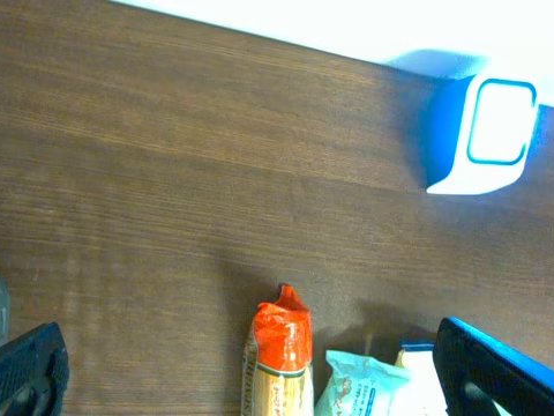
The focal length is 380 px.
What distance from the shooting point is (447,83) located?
0.49 m

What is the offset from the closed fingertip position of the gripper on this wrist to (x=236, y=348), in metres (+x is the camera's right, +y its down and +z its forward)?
(-0.035, 0.109, 0.284)

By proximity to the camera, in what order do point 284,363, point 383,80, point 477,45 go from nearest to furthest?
1. point 284,363
2. point 477,45
3. point 383,80

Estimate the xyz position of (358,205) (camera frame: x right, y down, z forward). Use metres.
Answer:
(0.092, -0.003, 0.436)

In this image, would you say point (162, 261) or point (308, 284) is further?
point (308, 284)

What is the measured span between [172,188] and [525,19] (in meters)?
0.38

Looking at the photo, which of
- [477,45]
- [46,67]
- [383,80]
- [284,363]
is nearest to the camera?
[284,363]

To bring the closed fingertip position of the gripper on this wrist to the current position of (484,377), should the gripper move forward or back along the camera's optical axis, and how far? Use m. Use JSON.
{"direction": "back", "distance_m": 0.020}

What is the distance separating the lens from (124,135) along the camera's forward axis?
37.2 cm

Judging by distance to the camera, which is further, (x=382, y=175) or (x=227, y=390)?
(x=382, y=175)

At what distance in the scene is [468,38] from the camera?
409 millimetres

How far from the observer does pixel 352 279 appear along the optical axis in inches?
16.69

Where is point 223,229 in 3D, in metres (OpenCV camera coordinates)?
(-0.056, 0.022, 0.390)

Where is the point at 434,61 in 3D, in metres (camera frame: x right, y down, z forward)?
(0.187, -0.174, 0.457)

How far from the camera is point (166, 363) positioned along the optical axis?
35.9cm

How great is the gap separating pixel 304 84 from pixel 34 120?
287mm

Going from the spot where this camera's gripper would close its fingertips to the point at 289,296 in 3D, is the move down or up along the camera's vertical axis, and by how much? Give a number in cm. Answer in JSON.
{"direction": "down", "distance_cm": 5.8}

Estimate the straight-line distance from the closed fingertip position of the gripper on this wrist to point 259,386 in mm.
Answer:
274

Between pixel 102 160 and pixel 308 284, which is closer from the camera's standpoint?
pixel 102 160

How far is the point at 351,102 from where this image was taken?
0.45 metres

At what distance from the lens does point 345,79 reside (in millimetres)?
451

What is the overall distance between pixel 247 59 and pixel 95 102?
170 mm

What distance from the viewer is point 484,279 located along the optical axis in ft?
1.55

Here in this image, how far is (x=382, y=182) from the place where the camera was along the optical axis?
449 millimetres

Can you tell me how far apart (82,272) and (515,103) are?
46.9 centimetres

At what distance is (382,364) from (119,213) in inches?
12.10

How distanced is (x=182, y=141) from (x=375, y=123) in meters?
0.23
